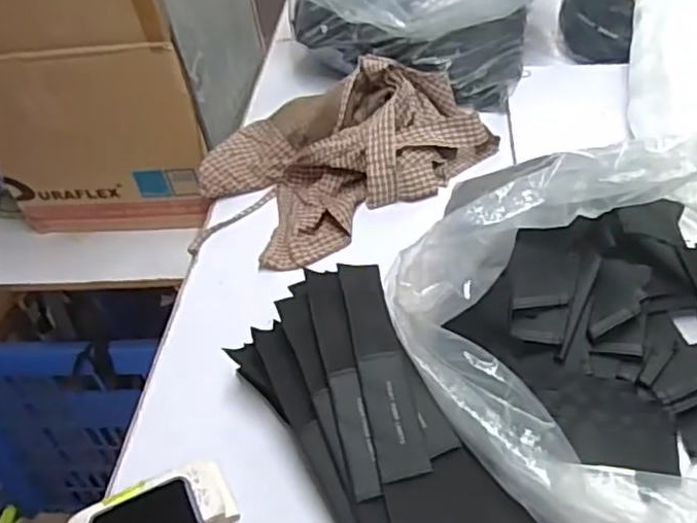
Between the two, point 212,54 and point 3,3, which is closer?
point 3,3

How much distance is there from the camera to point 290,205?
2.784 ft

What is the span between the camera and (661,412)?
1.799 ft

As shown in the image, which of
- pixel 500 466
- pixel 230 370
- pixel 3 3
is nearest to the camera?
pixel 500 466

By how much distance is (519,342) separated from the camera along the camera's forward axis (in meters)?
0.57

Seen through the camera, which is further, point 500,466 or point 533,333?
point 533,333

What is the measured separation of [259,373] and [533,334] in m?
0.24

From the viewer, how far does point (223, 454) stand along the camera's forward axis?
23.70 inches

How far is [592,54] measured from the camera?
1.00 metres

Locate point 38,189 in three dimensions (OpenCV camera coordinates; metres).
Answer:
(-0.420, -0.097, 0.952)

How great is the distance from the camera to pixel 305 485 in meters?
0.56

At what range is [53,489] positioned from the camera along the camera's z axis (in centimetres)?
128.5

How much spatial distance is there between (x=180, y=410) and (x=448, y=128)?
473 mm

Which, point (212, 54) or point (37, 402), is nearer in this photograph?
point (212, 54)

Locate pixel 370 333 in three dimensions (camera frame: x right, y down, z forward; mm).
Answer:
(19, 59, 562)

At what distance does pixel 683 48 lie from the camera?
0.71 meters

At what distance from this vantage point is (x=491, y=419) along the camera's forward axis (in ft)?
1.67

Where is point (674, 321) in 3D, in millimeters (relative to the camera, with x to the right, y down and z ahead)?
(302, 56, 612)

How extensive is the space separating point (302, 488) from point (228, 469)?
0.07 meters

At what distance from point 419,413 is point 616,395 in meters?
0.17

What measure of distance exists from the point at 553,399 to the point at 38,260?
2.458 ft

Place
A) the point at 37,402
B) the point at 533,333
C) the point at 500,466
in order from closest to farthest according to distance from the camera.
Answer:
the point at 500,466 < the point at 533,333 < the point at 37,402

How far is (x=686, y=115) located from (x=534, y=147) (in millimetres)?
192
